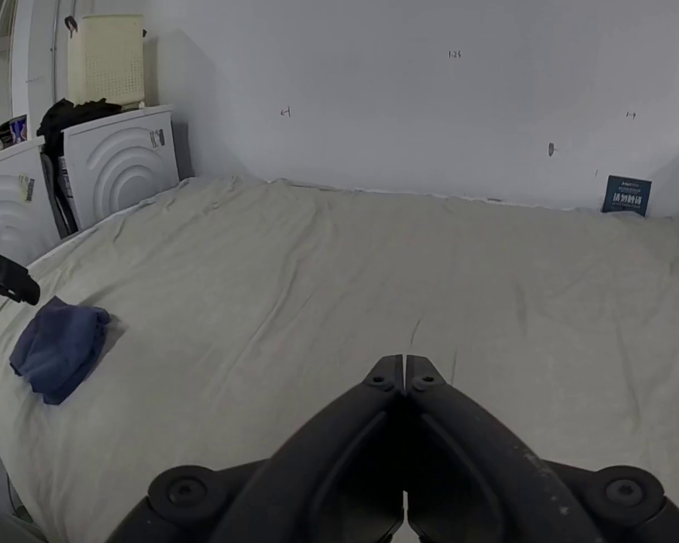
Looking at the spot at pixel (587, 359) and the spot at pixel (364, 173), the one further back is the spot at pixel (364, 173).
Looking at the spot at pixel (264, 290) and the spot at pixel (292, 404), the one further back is the spot at pixel (264, 290).
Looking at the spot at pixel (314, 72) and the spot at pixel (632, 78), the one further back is the spot at pixel (314, 72).
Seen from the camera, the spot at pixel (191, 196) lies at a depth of 1051mm.
